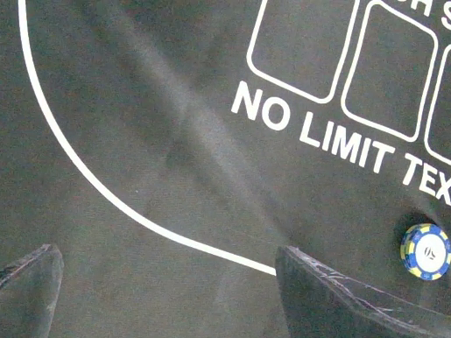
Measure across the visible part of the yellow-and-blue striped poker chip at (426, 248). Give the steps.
Actual span ≈ 4.1 cm
Opposite edges: (426, 223), (426, 279)
Span in pixels = 279 − 223 = 56 px
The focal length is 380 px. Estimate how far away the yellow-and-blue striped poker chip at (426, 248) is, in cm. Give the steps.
Distance from the camera = focal length × actual span ÷ span in pixels = 380 × 4.1 ÷ 56 = 27.8 cm
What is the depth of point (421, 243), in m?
0.276
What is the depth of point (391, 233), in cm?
28.1
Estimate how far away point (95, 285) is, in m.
0.226
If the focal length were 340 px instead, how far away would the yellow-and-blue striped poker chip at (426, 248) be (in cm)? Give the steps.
Distance from the camera = focal length × actual span ÷ span in pixels = 340 × 4.1 ÷ 56 = 24.9 cm
